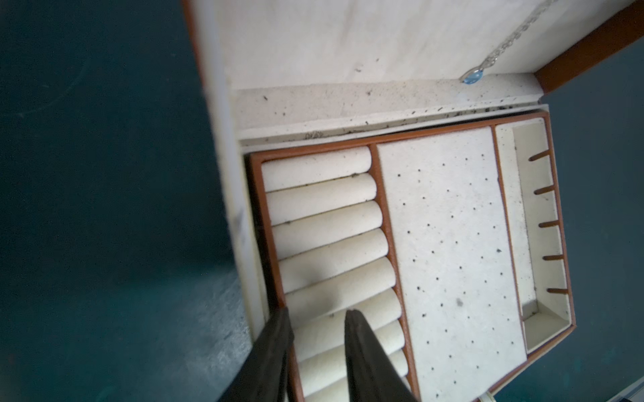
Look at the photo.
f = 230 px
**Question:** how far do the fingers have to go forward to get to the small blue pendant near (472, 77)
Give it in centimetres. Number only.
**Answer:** 8.4

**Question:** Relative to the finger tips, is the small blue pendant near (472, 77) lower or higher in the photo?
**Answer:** higher

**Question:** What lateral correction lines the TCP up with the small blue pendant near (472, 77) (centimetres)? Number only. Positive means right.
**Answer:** +9.0

